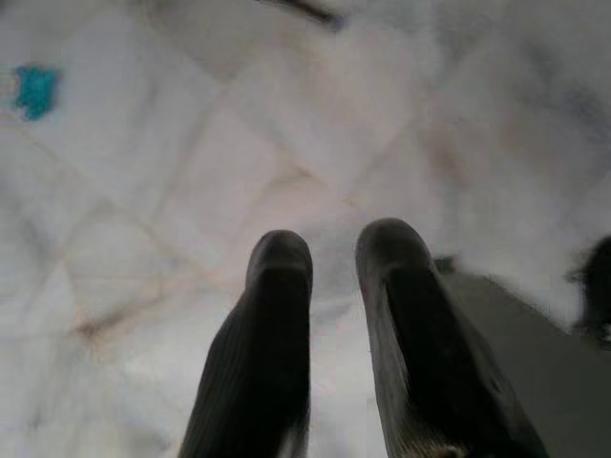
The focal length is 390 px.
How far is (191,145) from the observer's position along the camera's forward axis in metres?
0.683

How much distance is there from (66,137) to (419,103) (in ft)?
2.207

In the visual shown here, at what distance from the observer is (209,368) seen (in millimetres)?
61

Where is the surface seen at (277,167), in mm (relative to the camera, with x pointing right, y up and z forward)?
(-53, 102, 658)

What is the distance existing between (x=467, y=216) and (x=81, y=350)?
29.45 inches

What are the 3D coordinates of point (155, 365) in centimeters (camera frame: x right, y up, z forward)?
(-28.5, -25.7, 72.0)

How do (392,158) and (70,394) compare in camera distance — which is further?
(70,394)

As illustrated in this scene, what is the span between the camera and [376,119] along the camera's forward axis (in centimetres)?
62.7

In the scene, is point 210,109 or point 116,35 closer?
point 210,109

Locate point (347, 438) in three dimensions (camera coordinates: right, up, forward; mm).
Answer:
(68, -367, 674)

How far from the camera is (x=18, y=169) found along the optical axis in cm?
78.7

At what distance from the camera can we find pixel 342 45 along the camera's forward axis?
0.628m

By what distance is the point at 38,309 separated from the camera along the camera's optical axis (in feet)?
2.517

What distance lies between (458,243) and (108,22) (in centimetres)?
79.4

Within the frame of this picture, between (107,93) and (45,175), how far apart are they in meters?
0.208

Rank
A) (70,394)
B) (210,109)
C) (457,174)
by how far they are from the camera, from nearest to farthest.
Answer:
(457,174) → (210,109) → (70,394)

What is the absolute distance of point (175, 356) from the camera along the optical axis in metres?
0.712

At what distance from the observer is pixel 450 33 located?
0.604 m

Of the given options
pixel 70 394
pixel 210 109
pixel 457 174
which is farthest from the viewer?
pixel 70 394

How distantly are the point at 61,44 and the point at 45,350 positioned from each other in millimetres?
621

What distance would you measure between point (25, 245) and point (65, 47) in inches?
16.23

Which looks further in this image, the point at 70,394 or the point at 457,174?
the point at 70,394

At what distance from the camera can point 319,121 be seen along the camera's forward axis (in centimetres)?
64.1
